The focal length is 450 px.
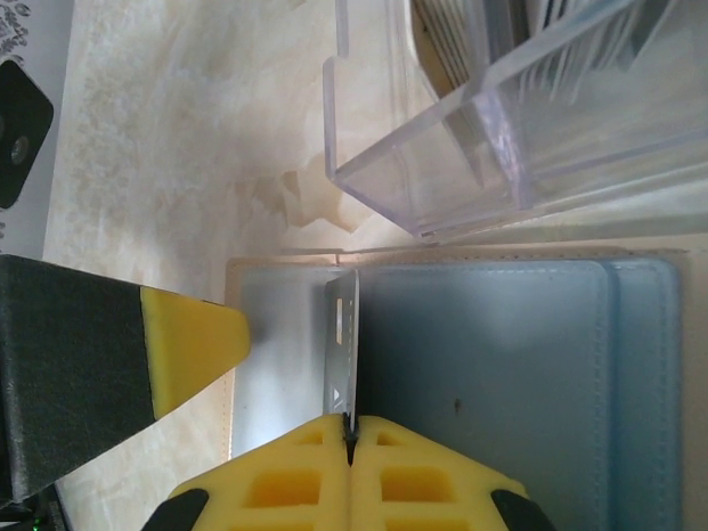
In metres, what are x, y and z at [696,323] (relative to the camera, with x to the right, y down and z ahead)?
(0.058, 0.010, 0.075)

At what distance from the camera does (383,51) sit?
13.5cm

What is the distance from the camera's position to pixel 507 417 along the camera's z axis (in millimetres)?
97

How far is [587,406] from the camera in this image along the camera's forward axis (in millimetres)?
86

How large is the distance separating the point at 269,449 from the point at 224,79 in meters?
0.189

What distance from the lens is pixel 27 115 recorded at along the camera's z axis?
0.499ft

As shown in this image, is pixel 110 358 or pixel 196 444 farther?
pixel 196 444

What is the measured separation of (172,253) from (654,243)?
0.727ft

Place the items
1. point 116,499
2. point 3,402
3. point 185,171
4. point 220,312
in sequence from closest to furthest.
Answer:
1. point 3,402
2. point 220,312
3. point 185,171
4. point 116,499

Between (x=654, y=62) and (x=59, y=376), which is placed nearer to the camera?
(x=654, y=62)

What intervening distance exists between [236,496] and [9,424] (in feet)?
0.256

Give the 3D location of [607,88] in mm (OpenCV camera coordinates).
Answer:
(49, -34, 86)

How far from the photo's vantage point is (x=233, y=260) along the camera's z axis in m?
0.192

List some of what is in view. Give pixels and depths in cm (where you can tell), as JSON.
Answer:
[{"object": "clear box", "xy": [441, 164]}, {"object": "unfolded card holder", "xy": [497, 382], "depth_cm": 10.0}]

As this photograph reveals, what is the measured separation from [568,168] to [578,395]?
0.046 meters

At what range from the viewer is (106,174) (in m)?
0.353

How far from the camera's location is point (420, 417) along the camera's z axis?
4.43 inches

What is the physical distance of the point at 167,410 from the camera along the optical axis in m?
0.118
